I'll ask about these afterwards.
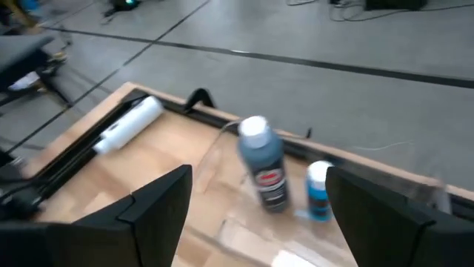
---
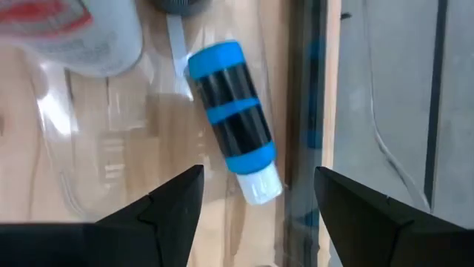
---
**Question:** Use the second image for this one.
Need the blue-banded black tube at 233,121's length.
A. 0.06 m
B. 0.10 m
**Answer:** B.

